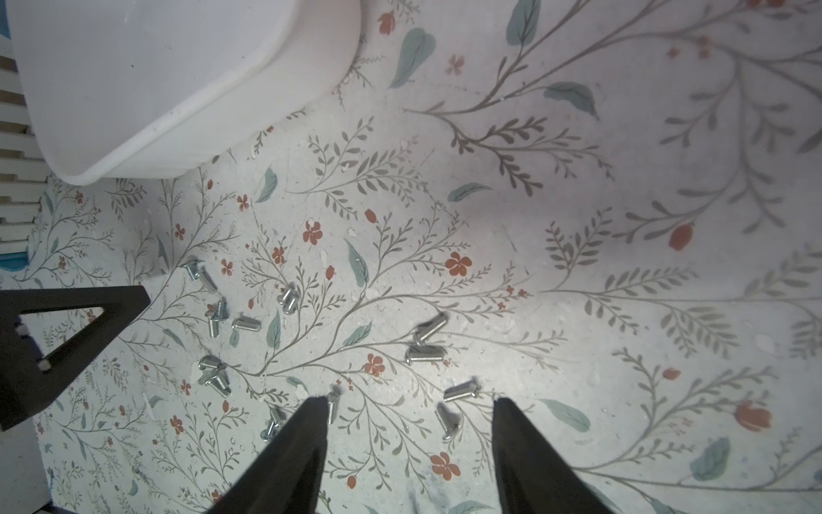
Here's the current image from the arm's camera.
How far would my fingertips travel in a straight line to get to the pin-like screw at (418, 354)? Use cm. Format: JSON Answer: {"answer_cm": 8.6}
